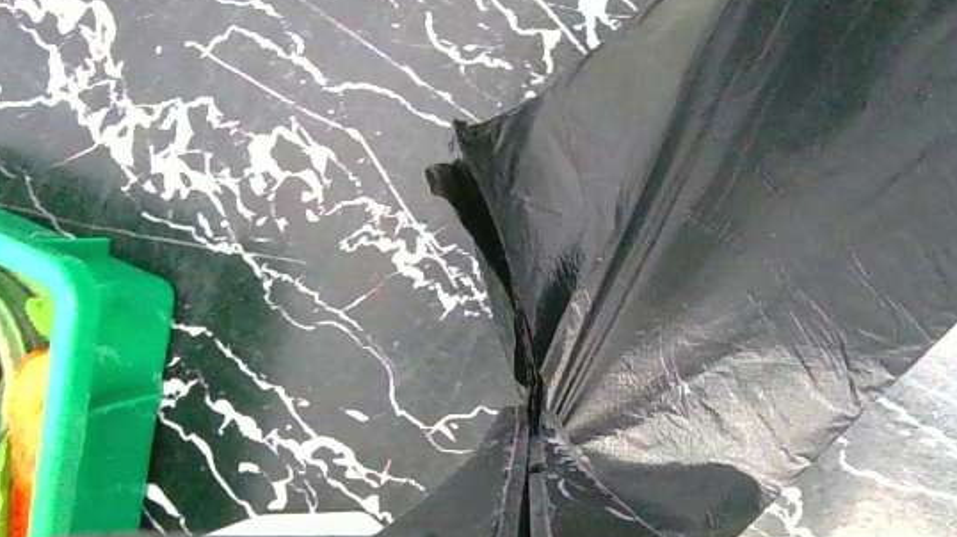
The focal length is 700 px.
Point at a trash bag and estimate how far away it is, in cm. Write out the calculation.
Location: (744, 212)
Opposite edges: (647, 11), (950, 324)
Apparent size = √((950 − 647)² + (324 − 11)²) = 436 px
True size ≈ 13.9 cm
Depth = focal length × true size / apparent size = 700 × 13.9 / 436 = 22.3 cm
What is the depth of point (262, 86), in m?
0.290
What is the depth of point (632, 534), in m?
0.080
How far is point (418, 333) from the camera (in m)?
0.279
